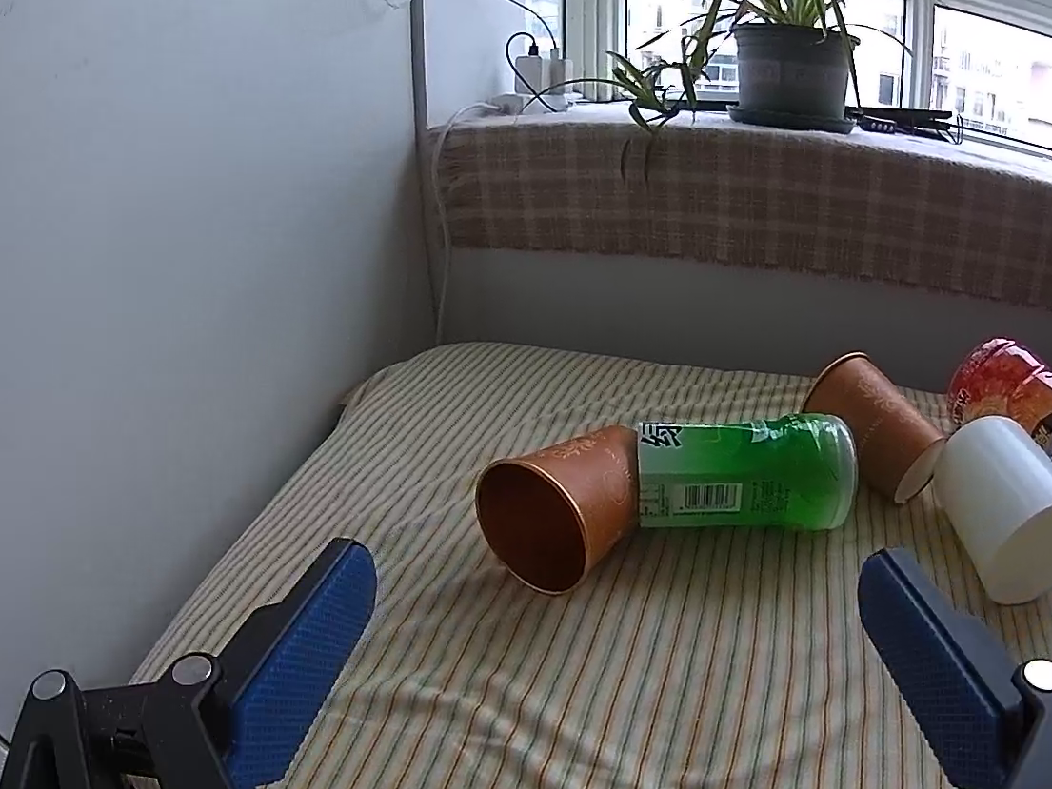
Which direction, right or left in the image, do you nudge the orange paper cup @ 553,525 to move it farther from the bottle @ 760,473? -> Left.
Suppose a robot drags the bottle @ 760,473 a little to the left. Relative to the image, is that toward the centre or away from the centre? -> Toward the centre.
